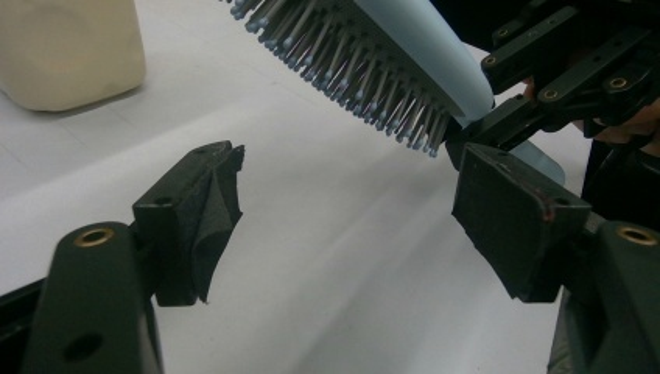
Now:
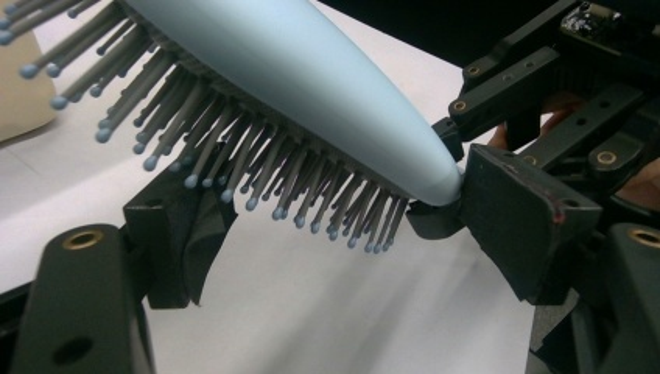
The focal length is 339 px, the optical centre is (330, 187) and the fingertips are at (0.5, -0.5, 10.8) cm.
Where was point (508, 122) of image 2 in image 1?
[534, 76]
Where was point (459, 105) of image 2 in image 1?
[490, 59]
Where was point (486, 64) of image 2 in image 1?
[513, 26]
